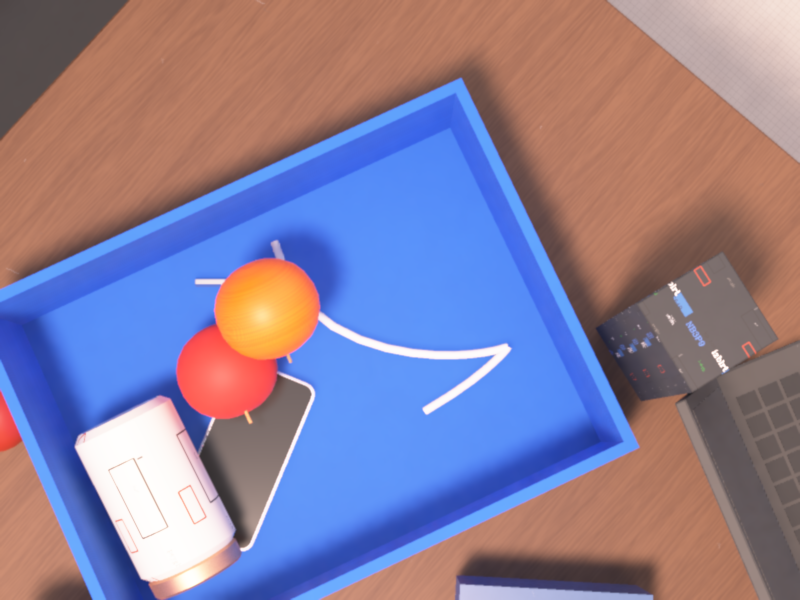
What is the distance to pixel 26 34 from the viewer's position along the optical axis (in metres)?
1.203

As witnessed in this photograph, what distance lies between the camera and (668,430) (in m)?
1.143

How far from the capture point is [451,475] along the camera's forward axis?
3.729 ft

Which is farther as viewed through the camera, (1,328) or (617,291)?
(617,291)

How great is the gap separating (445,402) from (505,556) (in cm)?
13.2

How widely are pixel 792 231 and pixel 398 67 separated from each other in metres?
0.350

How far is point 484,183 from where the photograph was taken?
3.666 feet

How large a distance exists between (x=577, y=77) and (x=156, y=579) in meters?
0.524

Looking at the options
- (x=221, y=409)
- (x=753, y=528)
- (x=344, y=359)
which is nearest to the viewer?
(x=753, y=528)

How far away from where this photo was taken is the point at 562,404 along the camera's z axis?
1.142 metres

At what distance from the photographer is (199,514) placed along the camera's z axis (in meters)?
1.055

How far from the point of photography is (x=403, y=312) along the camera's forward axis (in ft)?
3.772

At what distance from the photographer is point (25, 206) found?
1161 mm

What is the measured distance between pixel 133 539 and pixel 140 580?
8.7 cm

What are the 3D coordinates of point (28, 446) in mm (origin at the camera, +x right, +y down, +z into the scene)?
(-267, 105, 1022)

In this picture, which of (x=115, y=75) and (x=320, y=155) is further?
(x=115, y=75)

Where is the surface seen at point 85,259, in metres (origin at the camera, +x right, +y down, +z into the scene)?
(-0.229, -0.030, 1.036)
